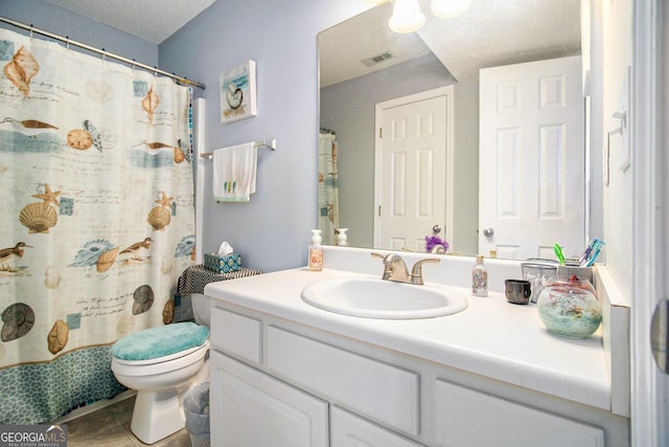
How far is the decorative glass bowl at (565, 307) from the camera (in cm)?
63.6
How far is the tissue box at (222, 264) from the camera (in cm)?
171.1
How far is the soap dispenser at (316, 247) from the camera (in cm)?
139.9
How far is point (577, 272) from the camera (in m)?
0.795
